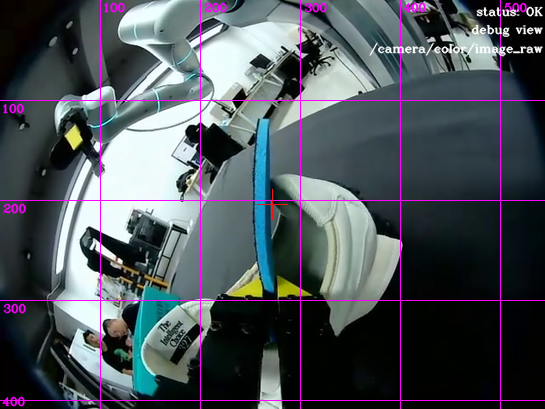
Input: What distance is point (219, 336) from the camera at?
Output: Around 61 mm.
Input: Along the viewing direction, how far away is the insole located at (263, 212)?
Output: Around 97 mm.
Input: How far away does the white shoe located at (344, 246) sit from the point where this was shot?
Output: Around 90 mm.
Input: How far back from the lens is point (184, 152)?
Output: Around 2644 mm.
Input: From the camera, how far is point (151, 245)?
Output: Around 2117 mm.
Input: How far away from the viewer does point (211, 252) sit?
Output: Around 481 mm.
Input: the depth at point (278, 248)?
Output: Around 144 mm.
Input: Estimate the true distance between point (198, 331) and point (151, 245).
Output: Around 2659 mm.
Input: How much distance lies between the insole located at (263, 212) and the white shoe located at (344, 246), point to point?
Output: Around 48 mm.
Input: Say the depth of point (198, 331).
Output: Around 89 mm.
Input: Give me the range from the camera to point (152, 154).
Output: Around 2394 mm.
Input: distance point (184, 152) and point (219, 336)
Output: Around 3106 mm.
